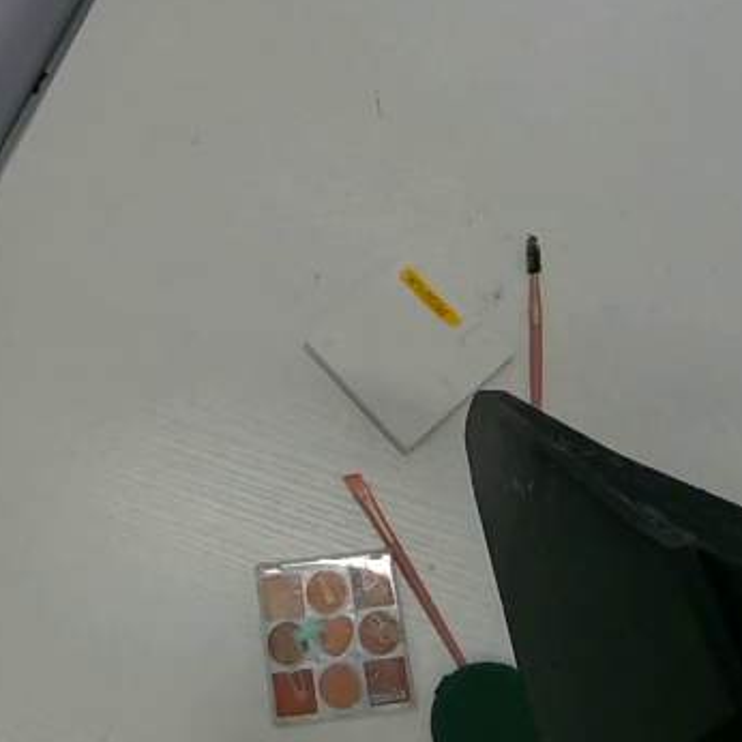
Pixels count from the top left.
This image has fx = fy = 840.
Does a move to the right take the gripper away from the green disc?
no
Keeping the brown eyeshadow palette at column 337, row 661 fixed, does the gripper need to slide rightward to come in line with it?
yes
